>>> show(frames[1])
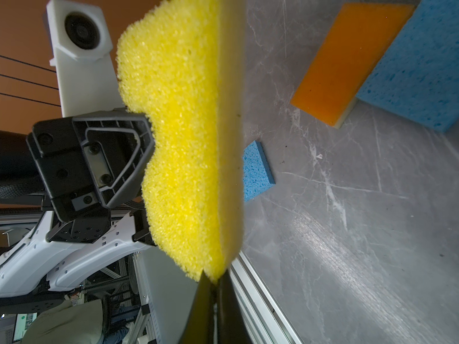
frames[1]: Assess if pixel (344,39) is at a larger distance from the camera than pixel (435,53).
Yep.
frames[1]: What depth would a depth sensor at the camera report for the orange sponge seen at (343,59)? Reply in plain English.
The distance between the camera and the orange sponge seen at (343,59) comes out to 0.226 m.
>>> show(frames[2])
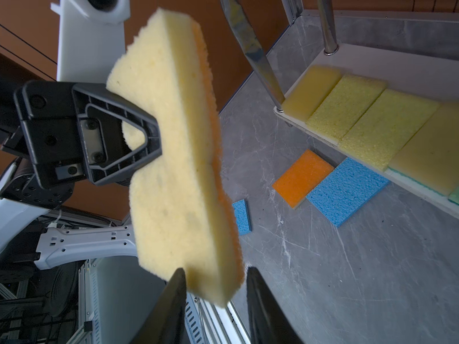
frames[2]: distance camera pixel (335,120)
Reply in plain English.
The depth of pixel (335,120) is 0.376 m.
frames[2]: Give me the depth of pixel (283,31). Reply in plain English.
Measured from the camera, pixel (283,31) is 0.712 m away.
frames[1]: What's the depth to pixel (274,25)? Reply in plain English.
The distance between the lens and pixel (274,25) is 0.324 m.
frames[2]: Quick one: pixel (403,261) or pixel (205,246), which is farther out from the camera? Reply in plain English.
Between pixel (205,246) and pixel (403,261), the more distant from the lens is pixel (403,261).
